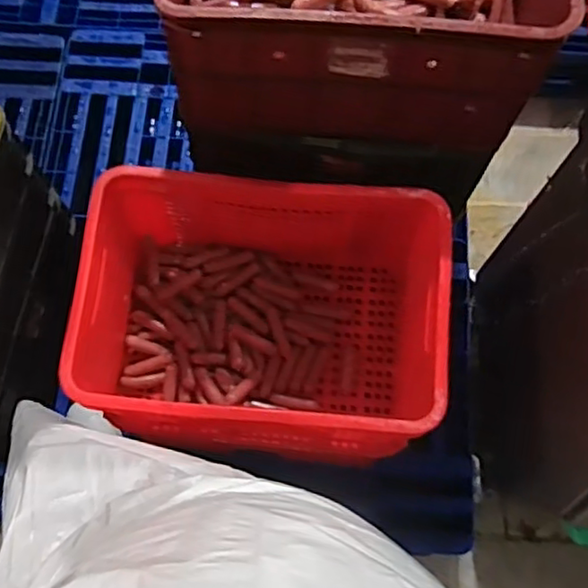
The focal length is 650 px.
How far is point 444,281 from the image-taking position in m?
0.915

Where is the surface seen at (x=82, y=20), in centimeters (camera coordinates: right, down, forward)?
(-54.4, -69.4, 167.0)

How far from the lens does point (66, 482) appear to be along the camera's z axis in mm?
685

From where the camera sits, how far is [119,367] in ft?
3.497

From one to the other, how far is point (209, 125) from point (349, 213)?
0.848 ft

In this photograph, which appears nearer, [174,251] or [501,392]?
[174,251]

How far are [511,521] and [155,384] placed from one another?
2.827ft

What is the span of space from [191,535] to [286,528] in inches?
2.44

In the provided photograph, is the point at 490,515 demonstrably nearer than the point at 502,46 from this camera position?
No

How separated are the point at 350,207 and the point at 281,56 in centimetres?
24.0

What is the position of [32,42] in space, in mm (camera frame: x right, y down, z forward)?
(-675, -639, 1667)

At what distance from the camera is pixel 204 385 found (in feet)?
3.490

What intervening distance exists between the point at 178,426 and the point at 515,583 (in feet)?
2.882

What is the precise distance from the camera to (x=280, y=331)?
3.614 ft

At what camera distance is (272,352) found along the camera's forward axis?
1.085 m

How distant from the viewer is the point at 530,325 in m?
1.072

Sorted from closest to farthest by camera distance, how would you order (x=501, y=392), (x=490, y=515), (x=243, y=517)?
1. (x=243, y=517)
2. (x=501, y=392)
3. (x=490, y=515)

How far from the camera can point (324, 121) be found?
101.2 cm

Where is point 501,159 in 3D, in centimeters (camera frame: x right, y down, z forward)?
(53.4, -34.3, 174.6)

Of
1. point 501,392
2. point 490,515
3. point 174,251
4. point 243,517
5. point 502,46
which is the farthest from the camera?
point 490,515

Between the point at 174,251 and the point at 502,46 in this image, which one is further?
the point at 174,251

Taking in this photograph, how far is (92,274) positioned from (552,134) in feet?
4.364

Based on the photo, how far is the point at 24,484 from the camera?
2.294 feet
